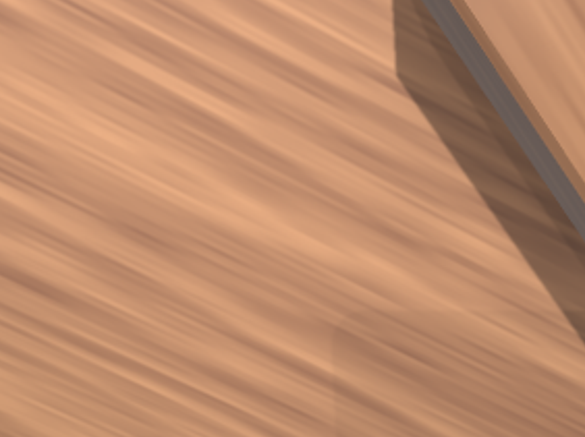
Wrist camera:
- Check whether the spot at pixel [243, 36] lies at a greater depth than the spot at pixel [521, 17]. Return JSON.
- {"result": true}
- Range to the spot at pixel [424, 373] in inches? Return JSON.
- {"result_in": 6.5}
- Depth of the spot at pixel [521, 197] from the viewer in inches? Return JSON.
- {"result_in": 6.1}
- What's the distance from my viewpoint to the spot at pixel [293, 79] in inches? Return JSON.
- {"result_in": 5.8}
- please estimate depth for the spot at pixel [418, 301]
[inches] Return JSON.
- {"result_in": 6.3}
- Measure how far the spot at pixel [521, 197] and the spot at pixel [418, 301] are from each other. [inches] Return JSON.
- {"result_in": 1.1}
